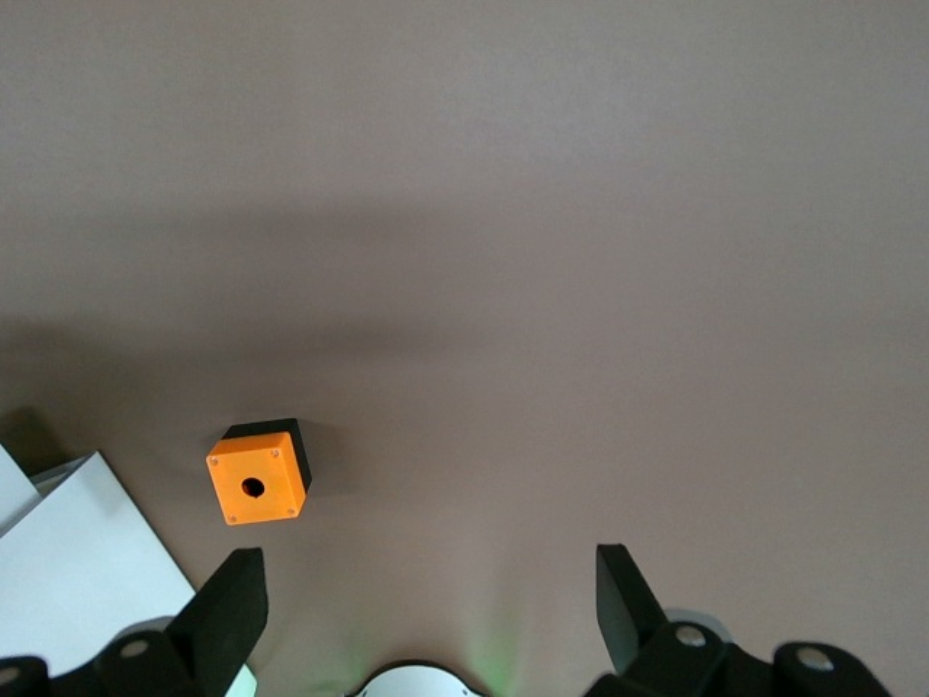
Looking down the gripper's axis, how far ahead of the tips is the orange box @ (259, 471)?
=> Close to 14.0in.
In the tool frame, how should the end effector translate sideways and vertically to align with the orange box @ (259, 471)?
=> Shift 7.2in left and 3.7in down.
